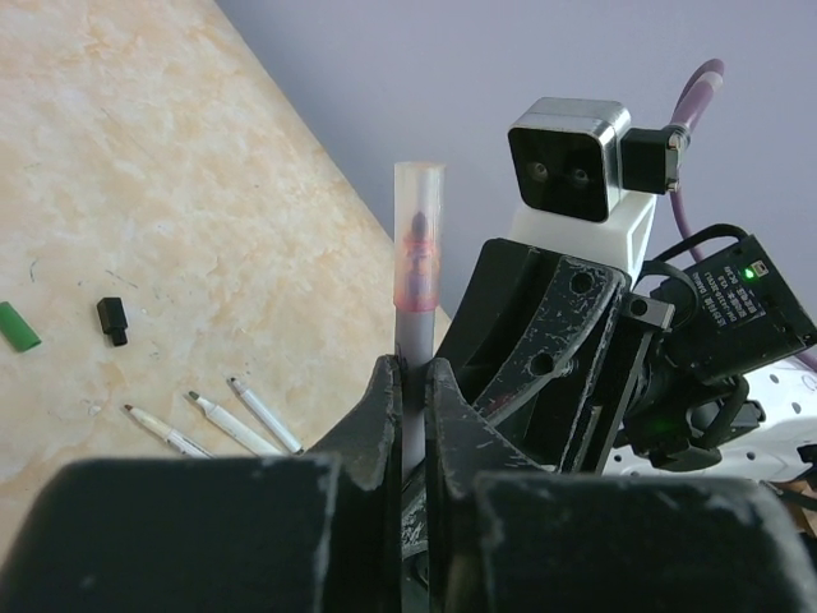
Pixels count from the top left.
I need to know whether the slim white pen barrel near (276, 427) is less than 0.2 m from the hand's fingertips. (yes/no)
no
